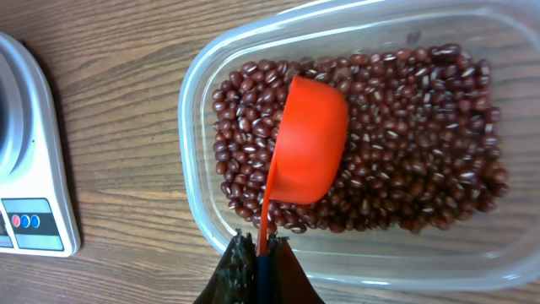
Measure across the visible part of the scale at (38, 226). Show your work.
True span ≈ 18.0 cm
Opposite edges: (40, 68), (40, 254)
Span in the image = 254 − 68 = 186 px
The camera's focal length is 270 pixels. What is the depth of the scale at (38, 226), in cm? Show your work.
Depth = focal length × true span / span in the image = 270 × 18.0 / 186 = 26.1 cm
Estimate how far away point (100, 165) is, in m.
0.252
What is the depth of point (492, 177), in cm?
12.5
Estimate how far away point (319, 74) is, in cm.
14.7
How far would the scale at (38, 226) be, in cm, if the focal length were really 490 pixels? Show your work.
Depth = focal length × true span / span in the image = 490 × 18.0 / 186 = 47.4 cm
